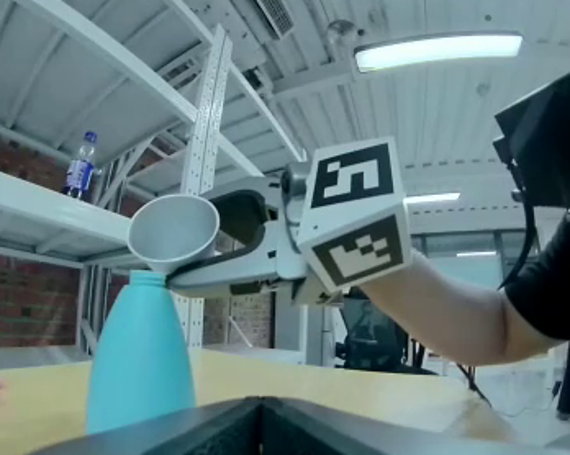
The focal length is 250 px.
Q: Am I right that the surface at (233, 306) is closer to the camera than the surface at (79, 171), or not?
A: nope
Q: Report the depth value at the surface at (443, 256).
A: 4.81 m
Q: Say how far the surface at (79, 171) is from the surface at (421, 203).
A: 5.28 m
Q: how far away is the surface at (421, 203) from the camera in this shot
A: 4.68 m
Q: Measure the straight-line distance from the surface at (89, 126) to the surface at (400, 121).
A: 2.89 m
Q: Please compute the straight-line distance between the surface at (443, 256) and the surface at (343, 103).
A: 4.04 m
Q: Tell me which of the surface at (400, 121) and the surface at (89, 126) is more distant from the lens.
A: the surface at (400, 121)
